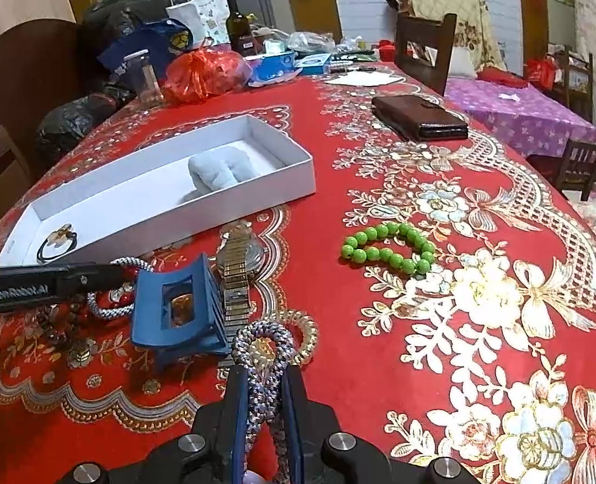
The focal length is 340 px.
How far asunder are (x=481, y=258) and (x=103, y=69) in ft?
5.514

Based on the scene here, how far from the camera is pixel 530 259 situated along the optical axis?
0.213 m

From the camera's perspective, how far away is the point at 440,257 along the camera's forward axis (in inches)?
8.92

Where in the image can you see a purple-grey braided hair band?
(262, 367)

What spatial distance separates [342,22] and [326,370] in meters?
2.979

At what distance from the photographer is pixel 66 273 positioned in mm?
148

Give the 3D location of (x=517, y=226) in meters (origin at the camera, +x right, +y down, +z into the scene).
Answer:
(0.187, -0.020, 0.245)

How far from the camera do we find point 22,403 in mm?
159

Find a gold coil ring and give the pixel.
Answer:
(303, 334)

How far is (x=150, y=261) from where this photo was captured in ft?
0.869

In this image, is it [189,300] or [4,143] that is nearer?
[189,300]

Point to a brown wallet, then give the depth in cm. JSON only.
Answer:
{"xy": [419, 124], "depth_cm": 38.9}

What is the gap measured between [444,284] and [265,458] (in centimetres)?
15.1

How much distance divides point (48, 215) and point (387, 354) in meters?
0.467

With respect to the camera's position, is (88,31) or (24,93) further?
(88,31)

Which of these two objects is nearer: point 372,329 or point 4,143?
point 372,329

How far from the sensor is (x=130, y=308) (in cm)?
20.7

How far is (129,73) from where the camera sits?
2.879ft

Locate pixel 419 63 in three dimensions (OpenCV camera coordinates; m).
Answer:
(0.359, -0.522, 0.842)

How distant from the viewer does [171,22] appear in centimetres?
82.0
